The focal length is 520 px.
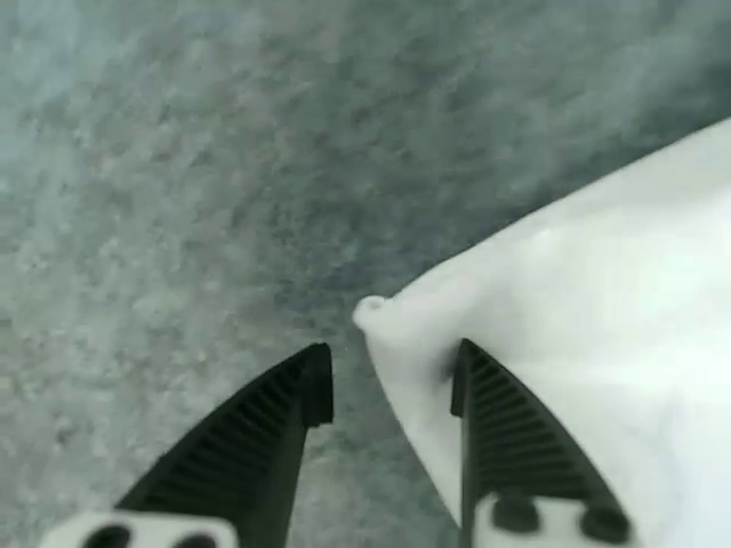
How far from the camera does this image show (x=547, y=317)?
0.121m

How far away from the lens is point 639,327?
0.382 feet

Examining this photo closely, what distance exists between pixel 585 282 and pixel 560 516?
59 mm

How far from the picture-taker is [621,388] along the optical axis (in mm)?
122

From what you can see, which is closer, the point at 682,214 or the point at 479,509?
the point at 479,509

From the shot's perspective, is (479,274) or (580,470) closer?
(580,470)

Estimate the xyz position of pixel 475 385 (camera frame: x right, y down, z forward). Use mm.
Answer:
(26, 25, 112)

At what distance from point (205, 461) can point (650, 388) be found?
9.9 cm

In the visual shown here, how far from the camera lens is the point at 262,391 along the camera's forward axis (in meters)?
0.108

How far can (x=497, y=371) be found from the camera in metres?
0.115

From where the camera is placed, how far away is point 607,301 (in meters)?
0.117

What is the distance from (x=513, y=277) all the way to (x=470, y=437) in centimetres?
4.0

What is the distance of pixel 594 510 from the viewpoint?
0.248 feet

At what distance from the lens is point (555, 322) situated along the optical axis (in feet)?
0.397

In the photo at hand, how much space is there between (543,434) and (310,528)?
0.095 metres

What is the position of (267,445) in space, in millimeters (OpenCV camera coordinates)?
(-16, 33, 98)

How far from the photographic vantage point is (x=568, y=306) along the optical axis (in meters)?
0.119

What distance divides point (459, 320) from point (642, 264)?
0.134ft

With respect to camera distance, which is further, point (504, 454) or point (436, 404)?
point (436, 404)

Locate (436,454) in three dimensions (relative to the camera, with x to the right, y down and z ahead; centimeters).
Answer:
(2.0, 4.6, 13.0)
